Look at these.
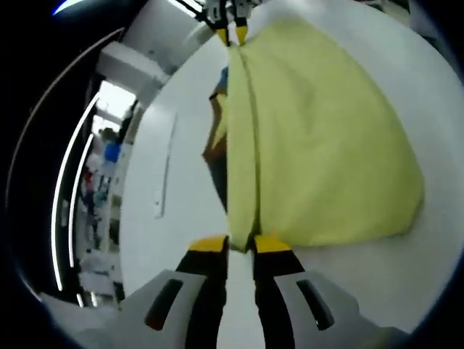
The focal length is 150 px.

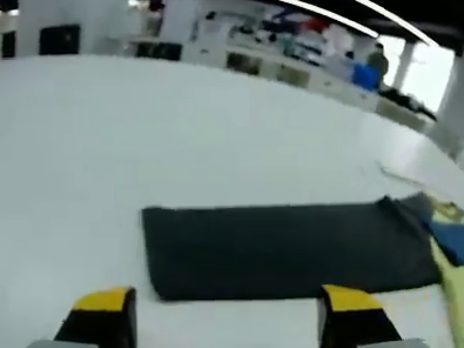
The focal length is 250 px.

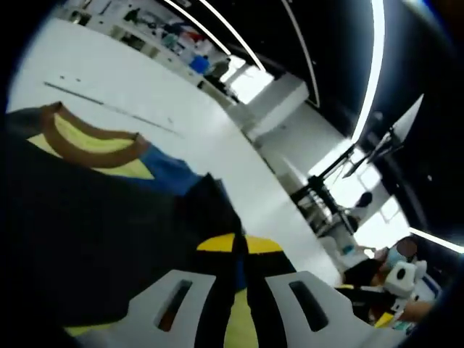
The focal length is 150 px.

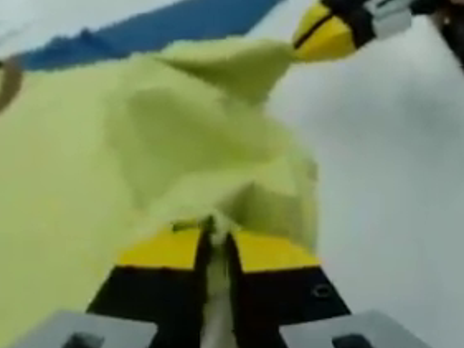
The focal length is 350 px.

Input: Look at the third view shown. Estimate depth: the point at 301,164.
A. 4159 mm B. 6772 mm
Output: A
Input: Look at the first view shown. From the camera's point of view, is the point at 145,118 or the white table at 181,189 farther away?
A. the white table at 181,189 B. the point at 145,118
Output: B
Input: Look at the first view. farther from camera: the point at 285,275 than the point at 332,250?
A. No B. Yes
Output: A
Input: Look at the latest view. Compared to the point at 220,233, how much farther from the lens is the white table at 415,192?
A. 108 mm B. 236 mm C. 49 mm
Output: A
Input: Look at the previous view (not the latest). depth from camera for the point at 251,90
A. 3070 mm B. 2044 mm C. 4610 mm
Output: C
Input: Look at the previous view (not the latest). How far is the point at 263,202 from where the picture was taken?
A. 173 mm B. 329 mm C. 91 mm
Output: B
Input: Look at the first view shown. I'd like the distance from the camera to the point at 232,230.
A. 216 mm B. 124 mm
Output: B
